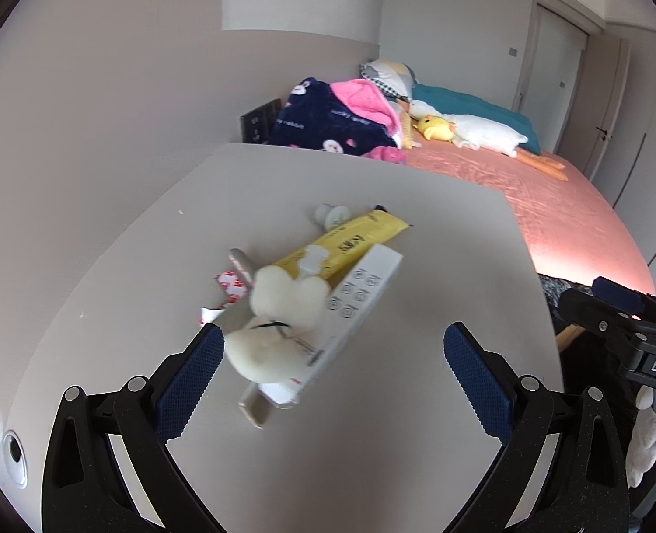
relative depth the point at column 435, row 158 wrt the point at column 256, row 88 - 631 mm
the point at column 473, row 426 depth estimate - 145 mm
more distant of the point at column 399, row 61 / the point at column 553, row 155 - the point at column 399, row 61
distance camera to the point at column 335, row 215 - 254 mm
